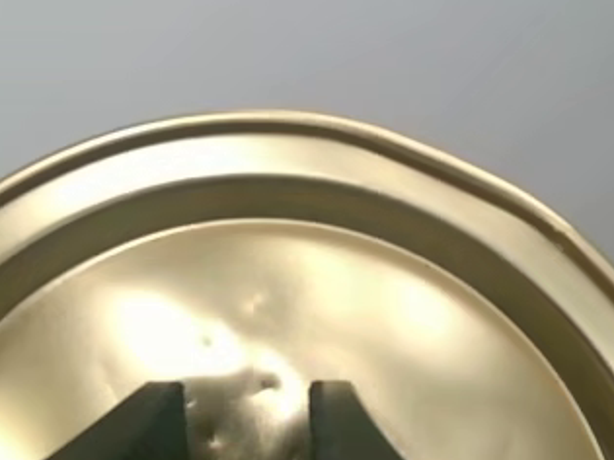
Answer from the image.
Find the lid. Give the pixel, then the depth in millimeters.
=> (x=472, y=344), 146 mm
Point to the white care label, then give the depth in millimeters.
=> Not in this picture
